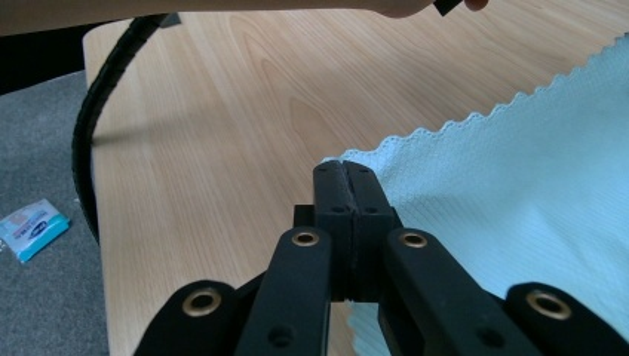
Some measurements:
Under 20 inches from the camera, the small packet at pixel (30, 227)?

No.

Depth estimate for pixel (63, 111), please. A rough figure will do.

That's 48 inches.

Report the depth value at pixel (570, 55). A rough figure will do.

Maybe 11 inches.

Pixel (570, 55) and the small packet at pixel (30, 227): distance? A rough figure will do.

Roughly 48 inches in a straight line.

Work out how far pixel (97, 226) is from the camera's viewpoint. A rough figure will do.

The depth is 7 inches.

